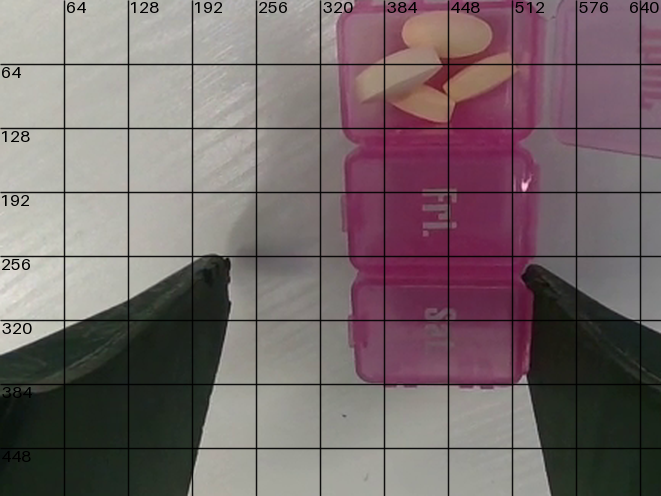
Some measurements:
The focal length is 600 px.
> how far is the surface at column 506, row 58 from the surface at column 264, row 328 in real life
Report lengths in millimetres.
Around 94 mm
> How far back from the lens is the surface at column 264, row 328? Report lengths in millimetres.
Around 165 mm
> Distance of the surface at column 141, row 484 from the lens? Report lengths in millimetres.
Around 105 mm
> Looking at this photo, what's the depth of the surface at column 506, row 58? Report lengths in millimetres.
Around 110 mm
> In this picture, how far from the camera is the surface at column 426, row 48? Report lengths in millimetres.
Around 114 mm
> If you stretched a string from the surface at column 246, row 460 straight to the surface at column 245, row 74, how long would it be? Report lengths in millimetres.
Around 113 mm
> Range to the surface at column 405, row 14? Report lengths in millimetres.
Around 114 mm
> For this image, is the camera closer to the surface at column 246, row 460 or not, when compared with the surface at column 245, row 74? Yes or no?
No
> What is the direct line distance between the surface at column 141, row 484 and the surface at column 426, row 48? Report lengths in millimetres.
Around 93 mm
